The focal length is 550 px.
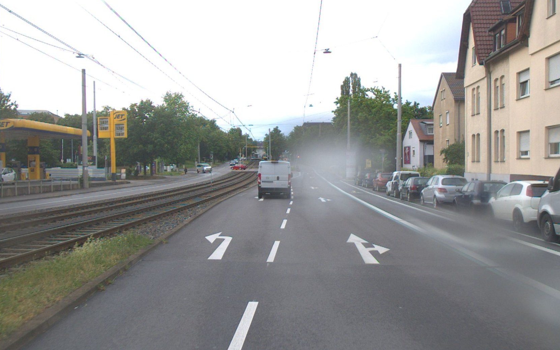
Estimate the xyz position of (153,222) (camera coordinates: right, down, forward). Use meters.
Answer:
(-4.12, 1.46, 17.87)

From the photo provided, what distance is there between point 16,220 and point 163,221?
17.7 feet

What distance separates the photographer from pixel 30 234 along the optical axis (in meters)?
14.7

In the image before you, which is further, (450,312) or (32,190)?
(32,190)

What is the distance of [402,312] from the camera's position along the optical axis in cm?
622

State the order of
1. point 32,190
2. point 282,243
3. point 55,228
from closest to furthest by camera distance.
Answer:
point 282,243 < point 55,228 < point 32,190

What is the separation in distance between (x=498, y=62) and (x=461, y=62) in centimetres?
650

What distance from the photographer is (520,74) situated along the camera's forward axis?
1208 inches

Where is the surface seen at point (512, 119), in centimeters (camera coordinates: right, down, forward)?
(1357, -308, 3155)

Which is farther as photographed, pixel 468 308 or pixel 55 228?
pixel 55 228

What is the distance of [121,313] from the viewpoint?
6110mm

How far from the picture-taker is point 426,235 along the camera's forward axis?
559 inches

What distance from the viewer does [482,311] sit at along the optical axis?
6262mm

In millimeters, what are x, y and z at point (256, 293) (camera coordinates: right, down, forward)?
(-313, 1484, 7193)

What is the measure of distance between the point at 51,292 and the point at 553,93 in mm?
25105

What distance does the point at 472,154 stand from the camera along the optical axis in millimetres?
39274

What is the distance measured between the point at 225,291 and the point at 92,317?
187cm

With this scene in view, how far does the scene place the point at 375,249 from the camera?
11.5 metres

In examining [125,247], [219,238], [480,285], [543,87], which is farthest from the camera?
[543,87]

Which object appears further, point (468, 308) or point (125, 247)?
point (125, 247)

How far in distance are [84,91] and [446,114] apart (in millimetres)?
36297

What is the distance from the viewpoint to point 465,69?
40.4 metres

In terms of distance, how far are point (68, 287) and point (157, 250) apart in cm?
398
